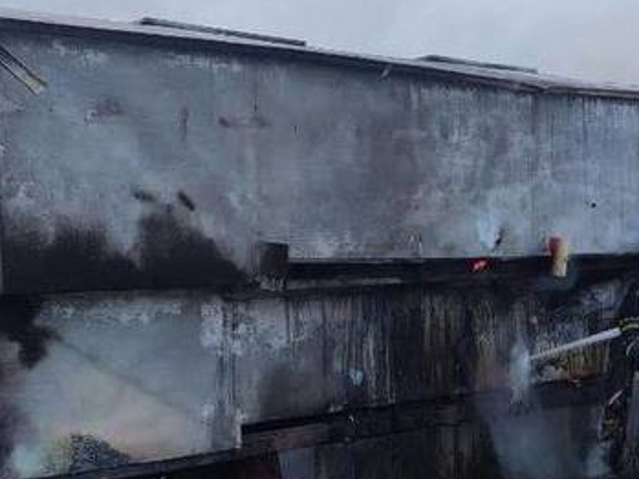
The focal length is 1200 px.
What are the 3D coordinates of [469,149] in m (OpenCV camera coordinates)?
(0.94, -0.57, 7.44)

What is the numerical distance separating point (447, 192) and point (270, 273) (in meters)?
1.44

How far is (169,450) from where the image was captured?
19.9 ft

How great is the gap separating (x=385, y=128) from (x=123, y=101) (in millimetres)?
1736

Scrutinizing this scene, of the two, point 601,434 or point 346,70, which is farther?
point 601,434

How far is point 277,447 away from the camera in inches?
256

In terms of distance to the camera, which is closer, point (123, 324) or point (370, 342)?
point (123, 324)

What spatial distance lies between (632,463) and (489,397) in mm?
1604

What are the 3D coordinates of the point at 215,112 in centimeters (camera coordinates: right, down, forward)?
(-54, -66, 624)

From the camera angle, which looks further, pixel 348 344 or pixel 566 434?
pixel 566 434

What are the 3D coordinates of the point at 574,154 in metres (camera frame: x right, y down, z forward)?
(1.73, -0.58, 8.02)

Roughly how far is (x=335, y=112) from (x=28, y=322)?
2139mm

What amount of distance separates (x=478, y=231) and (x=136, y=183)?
2453mm

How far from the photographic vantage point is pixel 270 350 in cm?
653

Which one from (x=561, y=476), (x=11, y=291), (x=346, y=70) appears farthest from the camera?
(x=561, y=476)

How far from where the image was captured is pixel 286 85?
6.54 metres

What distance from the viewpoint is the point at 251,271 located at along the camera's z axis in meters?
6.34

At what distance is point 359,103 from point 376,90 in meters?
0.15

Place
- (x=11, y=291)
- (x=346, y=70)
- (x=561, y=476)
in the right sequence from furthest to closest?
1. (x=561, y=476)
2. (x=346, y=70)
3. (x=11, y=291)

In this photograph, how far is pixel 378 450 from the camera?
7.09 m

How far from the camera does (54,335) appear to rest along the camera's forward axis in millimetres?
5688

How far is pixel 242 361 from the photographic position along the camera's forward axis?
6.39 metres

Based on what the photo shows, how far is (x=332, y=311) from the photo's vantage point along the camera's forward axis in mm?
6859
